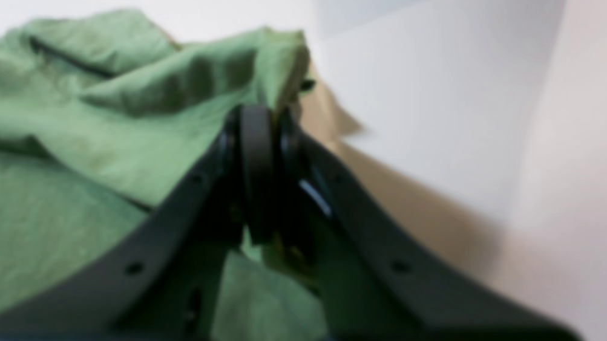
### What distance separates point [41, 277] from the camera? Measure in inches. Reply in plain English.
That's 5.2 inches.

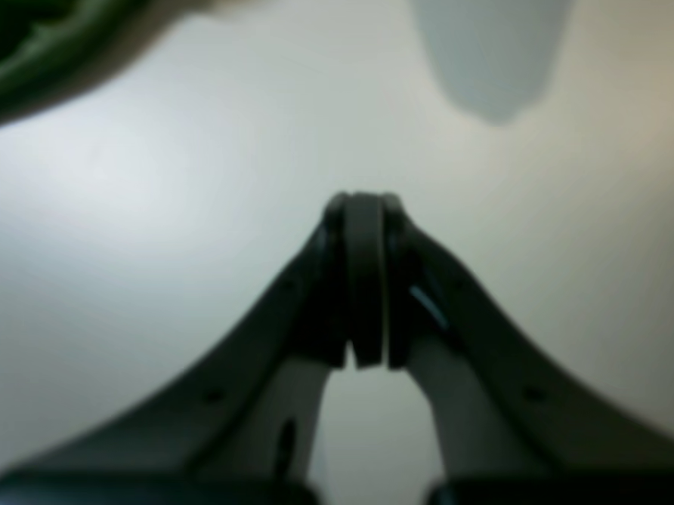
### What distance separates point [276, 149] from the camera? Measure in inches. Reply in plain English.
That's 8.7 inches.

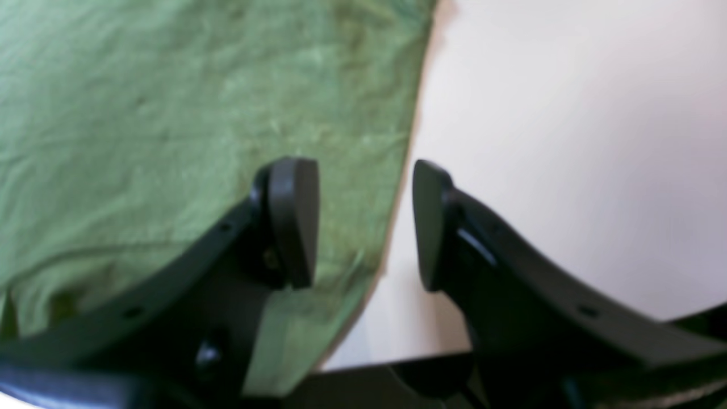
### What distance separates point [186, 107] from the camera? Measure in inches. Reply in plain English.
That's 6.5 inches.

